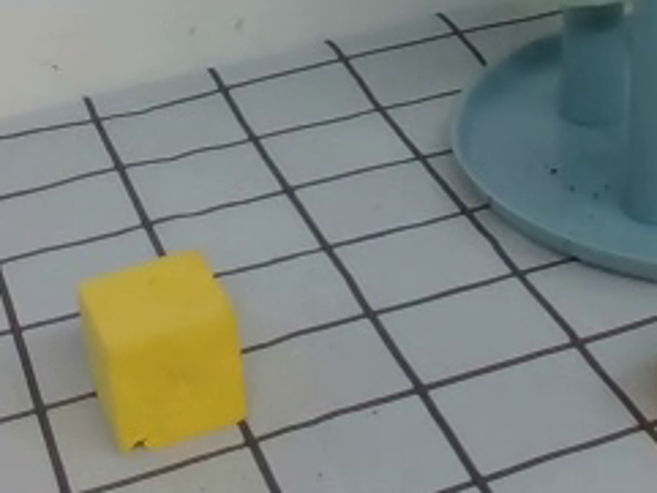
How wide must the gripper open to fit around the yellow block?
=> 37 mm.
Tell me the distance from the viewpoint to the yellow block.
=> 424 mm.
